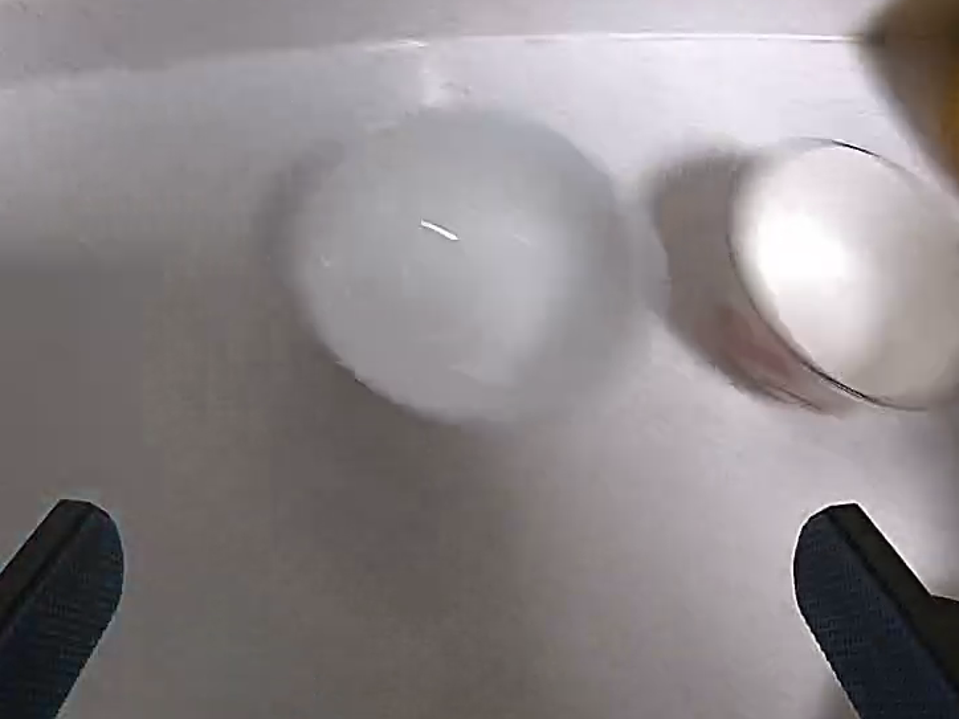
Could you tell me whether the white bowl located at (470, 262) would fit into a gap 7.6 cm wide?
No
Distance of the white bowl located at (470, 262) from the lens?
Around 29.9 cm
